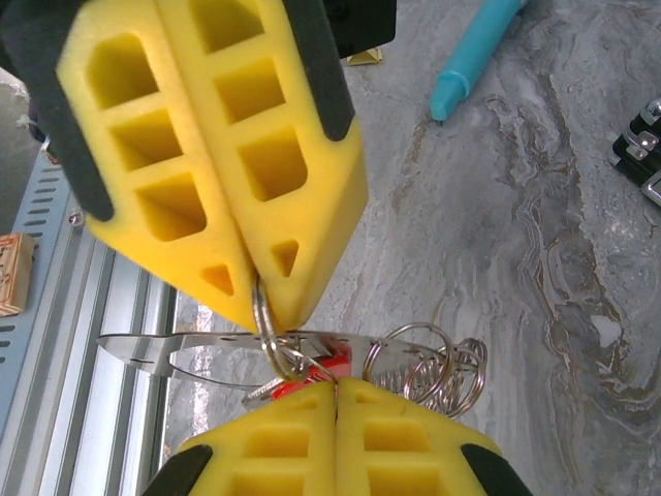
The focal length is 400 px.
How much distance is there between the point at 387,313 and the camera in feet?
0.911

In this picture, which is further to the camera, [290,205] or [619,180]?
[619,180]

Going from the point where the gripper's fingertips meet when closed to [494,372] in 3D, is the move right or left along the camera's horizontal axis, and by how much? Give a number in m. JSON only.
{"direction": "right", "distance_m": 0.103}

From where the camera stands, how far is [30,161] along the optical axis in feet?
1.171

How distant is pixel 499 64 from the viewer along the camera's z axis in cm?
39.2

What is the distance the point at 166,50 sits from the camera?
6.5 cm

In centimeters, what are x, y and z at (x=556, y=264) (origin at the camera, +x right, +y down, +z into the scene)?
(16.3, 1.1, 29.1)

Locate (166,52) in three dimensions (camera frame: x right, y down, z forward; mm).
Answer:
(-27, -32, 65)

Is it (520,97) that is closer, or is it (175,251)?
(175,251)

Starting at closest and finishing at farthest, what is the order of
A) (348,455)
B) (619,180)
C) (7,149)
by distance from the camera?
(348,455), (619,180), (7,149)

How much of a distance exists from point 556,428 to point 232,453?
24.5 cm

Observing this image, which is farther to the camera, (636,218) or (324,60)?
(636,218)

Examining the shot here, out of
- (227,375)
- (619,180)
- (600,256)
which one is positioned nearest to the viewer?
(227,375)

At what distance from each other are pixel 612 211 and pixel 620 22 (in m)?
0.246

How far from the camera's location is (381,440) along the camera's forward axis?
0.072 metres

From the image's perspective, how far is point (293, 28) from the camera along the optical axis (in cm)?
6.5

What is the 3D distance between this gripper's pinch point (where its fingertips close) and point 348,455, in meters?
0.032

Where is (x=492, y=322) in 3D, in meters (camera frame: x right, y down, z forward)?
(0.108, 0.050, 0.272)

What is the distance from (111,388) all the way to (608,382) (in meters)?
0.319

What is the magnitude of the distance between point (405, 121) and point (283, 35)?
12.41 inches

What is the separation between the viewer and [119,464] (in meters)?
0.240

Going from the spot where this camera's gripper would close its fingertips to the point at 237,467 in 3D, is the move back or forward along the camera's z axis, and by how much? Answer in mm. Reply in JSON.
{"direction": "back", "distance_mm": 34}

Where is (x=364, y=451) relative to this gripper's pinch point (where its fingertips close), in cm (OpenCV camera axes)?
(0.4, -0.4, -3.1)

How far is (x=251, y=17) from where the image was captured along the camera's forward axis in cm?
6.6

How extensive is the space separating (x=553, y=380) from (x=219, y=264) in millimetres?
255

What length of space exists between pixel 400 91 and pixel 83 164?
35.4 cm

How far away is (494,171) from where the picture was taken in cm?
33.1
